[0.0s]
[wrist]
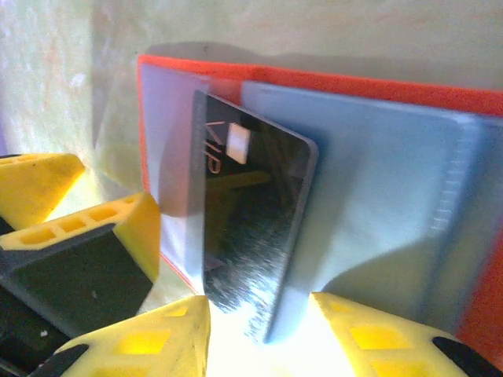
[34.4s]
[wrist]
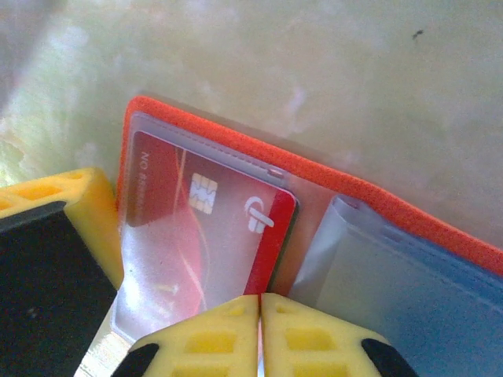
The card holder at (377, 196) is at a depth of 7.3 centimeters.
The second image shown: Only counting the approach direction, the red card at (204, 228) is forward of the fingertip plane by 1.4 centimeters.
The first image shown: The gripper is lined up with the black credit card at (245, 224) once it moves 0.5 centimeters to the left and 1.6 centimeters up.
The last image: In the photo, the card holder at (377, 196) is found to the right of the gripper.
